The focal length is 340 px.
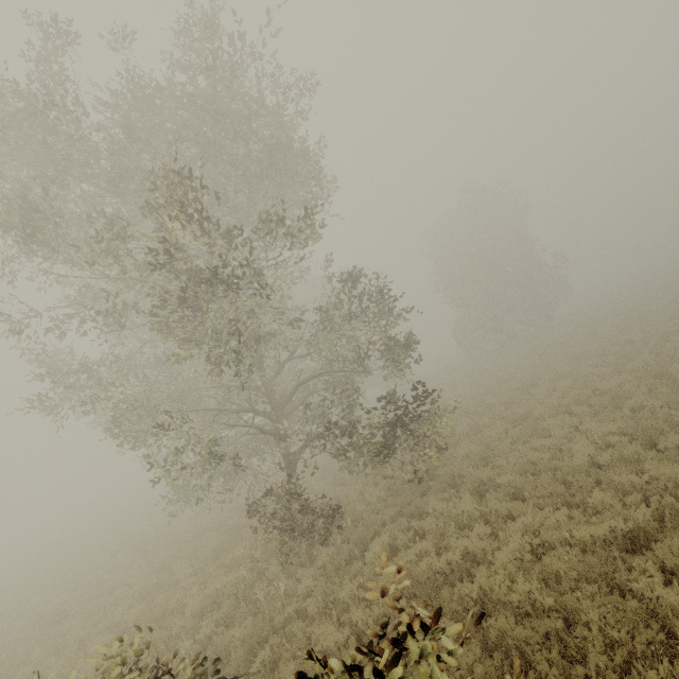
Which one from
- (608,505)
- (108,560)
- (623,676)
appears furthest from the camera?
(108,560)

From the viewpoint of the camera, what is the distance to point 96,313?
8.93 m

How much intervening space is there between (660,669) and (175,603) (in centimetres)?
1171

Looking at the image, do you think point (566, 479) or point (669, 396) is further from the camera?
point (669, 396)

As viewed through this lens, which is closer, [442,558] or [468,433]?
[442,558]

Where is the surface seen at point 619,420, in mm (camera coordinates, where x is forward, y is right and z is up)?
(9703, 7990, -2320)

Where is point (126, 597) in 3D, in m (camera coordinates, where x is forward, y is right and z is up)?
(11.59, -7.26, -8.82)

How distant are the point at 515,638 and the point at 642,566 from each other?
257 cm

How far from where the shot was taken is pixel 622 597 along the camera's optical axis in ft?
16.2

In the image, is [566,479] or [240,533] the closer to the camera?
[566,479]

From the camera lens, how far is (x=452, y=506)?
9.25 m

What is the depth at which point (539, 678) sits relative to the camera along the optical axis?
432 centimetres

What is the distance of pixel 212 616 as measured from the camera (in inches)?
350

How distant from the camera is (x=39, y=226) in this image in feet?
27.1

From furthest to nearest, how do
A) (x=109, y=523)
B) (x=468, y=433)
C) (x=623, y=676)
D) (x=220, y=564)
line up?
(x=109, y=523), (x=468, y=433), (x=220, y=564), (x=623, y=676)

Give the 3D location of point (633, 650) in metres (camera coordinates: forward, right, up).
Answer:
(4.16, 3.61, -3.82)

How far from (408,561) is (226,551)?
7.58 m

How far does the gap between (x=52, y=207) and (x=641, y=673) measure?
1296cm

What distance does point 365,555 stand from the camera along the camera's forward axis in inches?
344

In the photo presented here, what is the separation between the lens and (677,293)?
25844 mm

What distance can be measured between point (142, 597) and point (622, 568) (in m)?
13.3

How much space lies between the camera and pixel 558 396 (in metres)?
15.0
